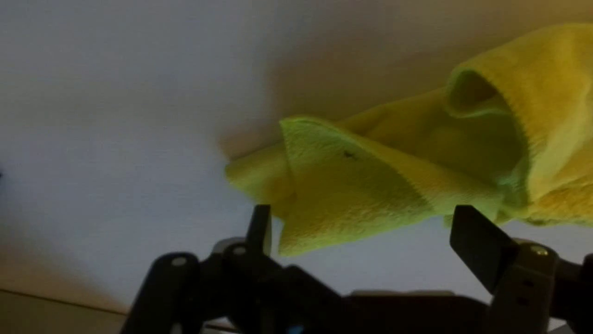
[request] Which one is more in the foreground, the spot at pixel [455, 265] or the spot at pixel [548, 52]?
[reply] spot at pixel [548, 52]
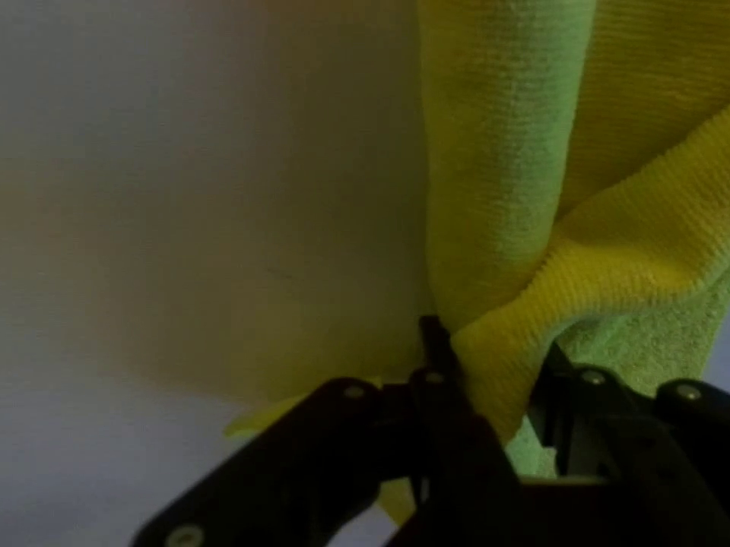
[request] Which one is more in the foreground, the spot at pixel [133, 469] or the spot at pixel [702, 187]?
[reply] spot at pixel [702, 187]
